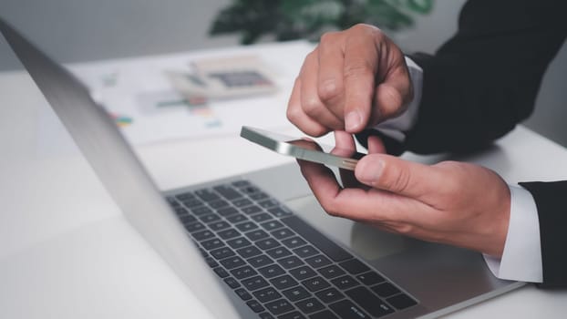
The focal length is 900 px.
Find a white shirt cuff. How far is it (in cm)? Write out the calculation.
Location: (520, 241)
Endpoints: (517, 280), (524, 189)
Span in pixels = sqrt((524 - 517)^2 + (280 - 189)^2) = 91 px
Physical span ≈ 7.4 cm
Distance = focal length * physical span / span in pixels = 900 * 7.4 / 91 = 73.2 cm
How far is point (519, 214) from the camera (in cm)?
72.8
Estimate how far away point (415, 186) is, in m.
0.666
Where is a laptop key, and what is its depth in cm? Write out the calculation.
Location: (317, 239)
Endpoints: (283, 218), (346, 259)
Span in pixels = sqrt((346 - 283)^2 + (259 - 218)^2) = 75 px
Physical span ≈ 6.4 cm
Distance = focal length * physical span / span in pixels = 900 * 6.4 / 75 = 76.8 cm
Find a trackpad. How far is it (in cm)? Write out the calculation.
Location: (351, 231)
Endpoints: (285, 202), (401, 252)
Span in pixels = sqrt((401 - 285)^2 + (252 - 202)^2) = 126 px
Physical span ≈ 10.9 cm
Distance = focal length * physical span / span in pixels = 900 * 10.9 / 126 = 77.9 cm
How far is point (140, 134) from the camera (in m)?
1.001
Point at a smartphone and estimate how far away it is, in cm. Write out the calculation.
Location: (303, 149)
Endpoints: (240, 133), (357, 161)
Span in pixels = sqrt((357 - 240)^2 + (161 - 133)^2) = 120 px
Physical span ≈ 8.6 cm
Distance = focal length * physical span / span in pixels = 900 * 8.6 / 120 = 64.5 cm
